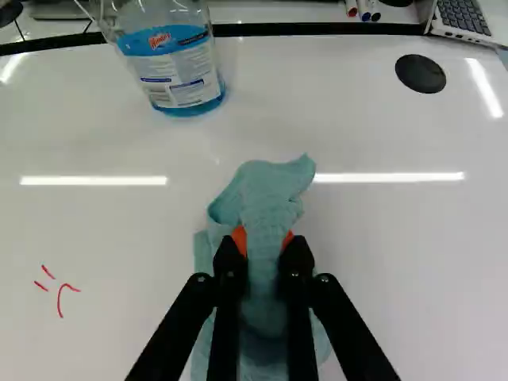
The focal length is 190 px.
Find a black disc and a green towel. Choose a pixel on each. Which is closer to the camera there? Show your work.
Black disc: pixel (421, 73), depth ≈ 32.1 cm
Green towel: pixel (263, 194), depth ≈ 13.8 cm
Depths: 13.8 < 32.1
Closer: green towel
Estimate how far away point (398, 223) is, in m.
0.25
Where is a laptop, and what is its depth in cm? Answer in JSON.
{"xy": [468, 17], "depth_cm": 34.2}
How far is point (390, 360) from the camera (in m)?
0.20
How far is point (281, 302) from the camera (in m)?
0.11
